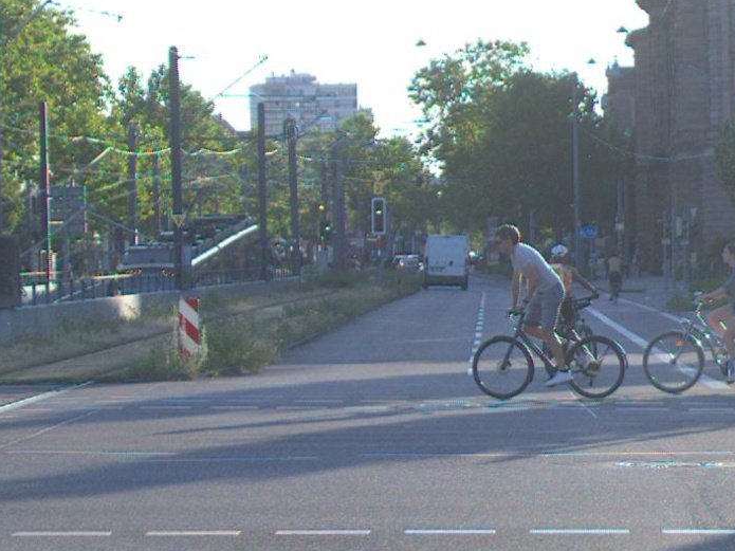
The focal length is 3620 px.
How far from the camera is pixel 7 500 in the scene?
2271 cm

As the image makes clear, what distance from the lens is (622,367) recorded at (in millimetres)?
40333

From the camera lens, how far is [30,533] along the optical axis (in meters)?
20.3

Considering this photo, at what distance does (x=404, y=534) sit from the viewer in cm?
1994

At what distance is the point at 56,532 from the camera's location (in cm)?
2018

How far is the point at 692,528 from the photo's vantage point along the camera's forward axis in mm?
20092

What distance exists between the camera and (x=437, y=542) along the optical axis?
765 inches
